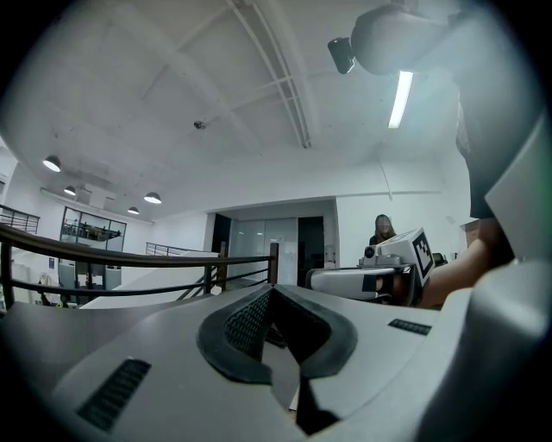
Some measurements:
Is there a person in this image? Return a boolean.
True
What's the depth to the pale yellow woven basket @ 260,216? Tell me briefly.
I don't see a pale yellow woven basket.
